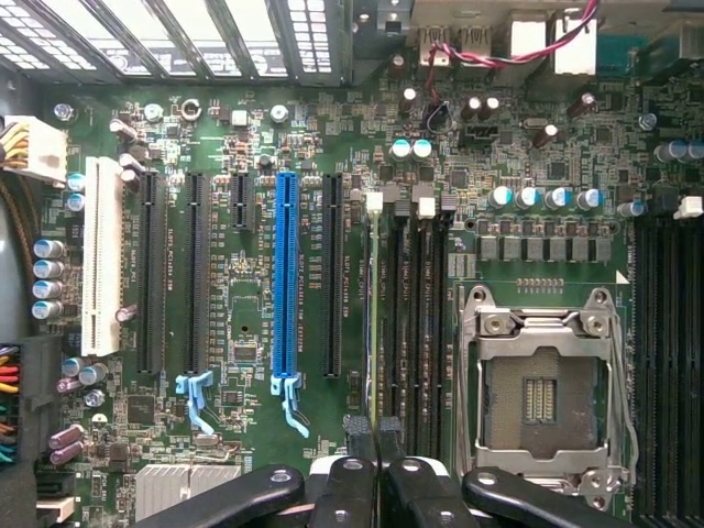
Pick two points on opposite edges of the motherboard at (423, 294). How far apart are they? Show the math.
Physical span: about 27.6 cm
Edges: (37, 300), (633, 291)
Span in pixels = sqrt((633 - 37)^2 + (300 - 291)^2) = 596 px
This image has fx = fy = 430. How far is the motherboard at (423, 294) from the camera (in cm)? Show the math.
Depth = focal length * physical span / span in pixels = 430 * 27.6 / 596 = 19.9 cm
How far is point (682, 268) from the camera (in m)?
0.201
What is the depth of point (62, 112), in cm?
20.1
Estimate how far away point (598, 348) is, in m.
0.195
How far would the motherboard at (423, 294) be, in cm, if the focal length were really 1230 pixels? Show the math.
Depth = focal length * physical span / span in pixels = 1230 * 27.6 / 596 = 57.0 cm
